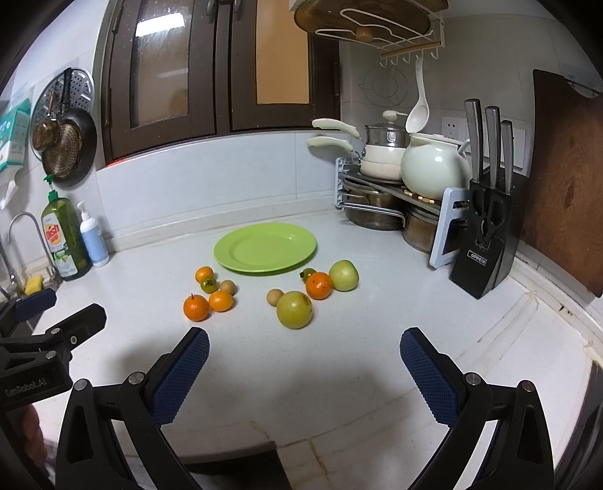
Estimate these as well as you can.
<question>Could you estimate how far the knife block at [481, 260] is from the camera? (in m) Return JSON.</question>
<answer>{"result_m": 0.319}</answer>
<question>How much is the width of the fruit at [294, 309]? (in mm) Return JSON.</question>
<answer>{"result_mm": 48}</answer>
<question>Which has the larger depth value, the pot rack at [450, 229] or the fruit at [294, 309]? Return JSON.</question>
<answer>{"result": "pot rack"}</answer>
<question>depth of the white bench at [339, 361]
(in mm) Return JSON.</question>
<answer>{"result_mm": 259}</answer>
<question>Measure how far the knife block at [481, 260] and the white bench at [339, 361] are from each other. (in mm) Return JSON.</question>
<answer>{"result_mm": 297}</answer>
